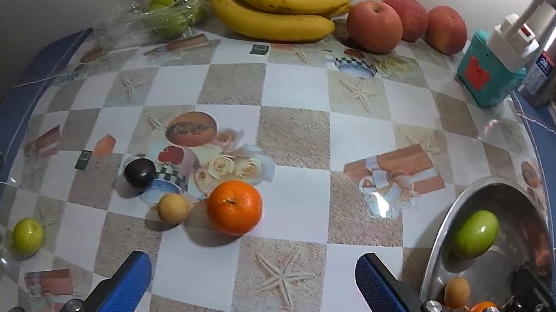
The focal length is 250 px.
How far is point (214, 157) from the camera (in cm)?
21.7
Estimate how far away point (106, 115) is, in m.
0.254
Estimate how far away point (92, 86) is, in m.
0.279
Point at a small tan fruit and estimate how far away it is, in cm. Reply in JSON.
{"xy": [174, 210], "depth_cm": 18.1}
